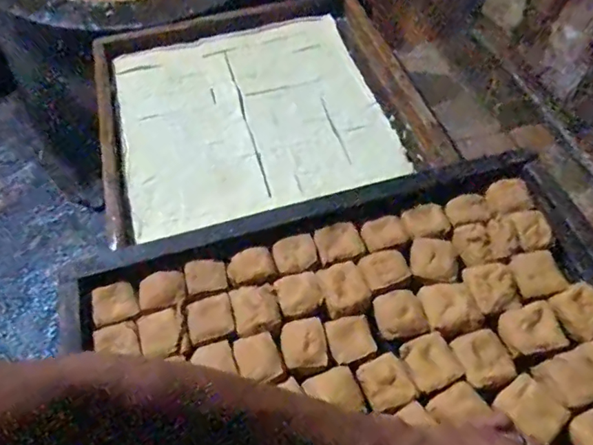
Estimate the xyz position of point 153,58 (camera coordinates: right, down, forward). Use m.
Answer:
(-0.298, -0.340, 0.976)

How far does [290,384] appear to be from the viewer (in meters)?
0.50

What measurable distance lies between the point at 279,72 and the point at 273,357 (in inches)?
25.98

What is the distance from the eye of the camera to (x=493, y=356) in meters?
0.52

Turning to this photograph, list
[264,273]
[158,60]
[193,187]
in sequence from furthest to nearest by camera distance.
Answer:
[158,60]
[193,187]
[264,273]

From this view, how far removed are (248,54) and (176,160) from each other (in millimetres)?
298

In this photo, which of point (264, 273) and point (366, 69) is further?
point (366, 69)

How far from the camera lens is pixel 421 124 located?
94.9 cm

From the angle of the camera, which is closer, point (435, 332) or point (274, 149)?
point (435, 332)

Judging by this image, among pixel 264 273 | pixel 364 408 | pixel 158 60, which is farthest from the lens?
pixel 158 60

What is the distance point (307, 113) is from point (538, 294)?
0.55 metres

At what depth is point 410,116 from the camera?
966 mm

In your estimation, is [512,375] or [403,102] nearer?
[512,375]

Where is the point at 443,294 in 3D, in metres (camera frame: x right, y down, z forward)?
(0.159, 0.077, 0.548)

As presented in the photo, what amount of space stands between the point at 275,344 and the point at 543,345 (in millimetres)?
275

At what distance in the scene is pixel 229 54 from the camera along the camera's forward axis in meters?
1.00

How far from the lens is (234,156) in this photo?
0.90 metres

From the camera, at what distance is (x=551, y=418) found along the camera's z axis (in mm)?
486

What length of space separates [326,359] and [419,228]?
0.642 ft

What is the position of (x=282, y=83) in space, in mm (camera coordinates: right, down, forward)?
(-30, -285, 983)

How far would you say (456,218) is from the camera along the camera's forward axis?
59.9 cm

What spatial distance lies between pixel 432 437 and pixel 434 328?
105 millimetres

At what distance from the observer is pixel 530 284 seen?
0.56m
